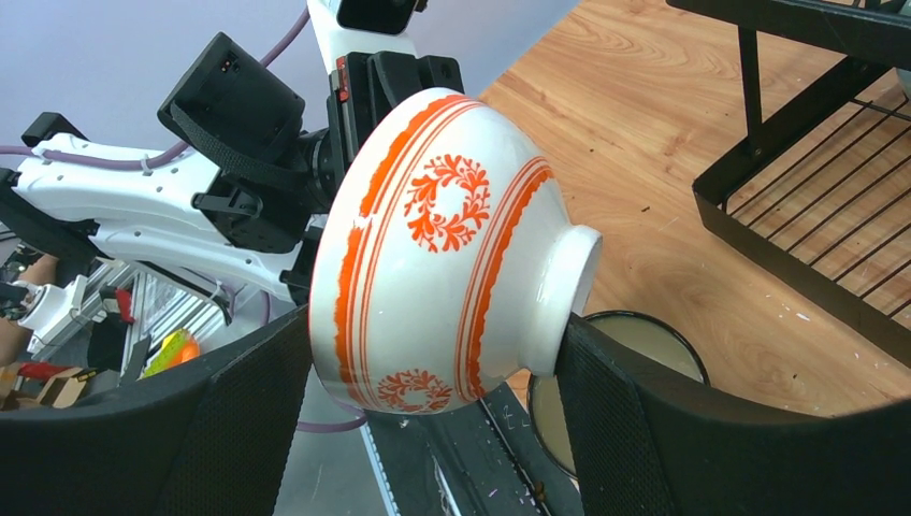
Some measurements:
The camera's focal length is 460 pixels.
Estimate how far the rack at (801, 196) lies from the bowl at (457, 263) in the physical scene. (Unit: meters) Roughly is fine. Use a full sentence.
The vector from the bowl at (457, 263) to the rack at (801, 196) has a length of 0.39 meters.

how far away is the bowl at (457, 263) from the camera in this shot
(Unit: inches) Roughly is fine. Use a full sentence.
The bowl at (457, 263) lies at roughly 4 inches from the camera.

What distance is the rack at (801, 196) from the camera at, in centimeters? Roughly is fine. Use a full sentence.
From where the picture was taken, the rack at (801, 196) is about 38 centimeters away.

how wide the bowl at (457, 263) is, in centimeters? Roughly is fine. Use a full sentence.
Measured across, the bowl at (457, 263) comes to 7 centimeters.

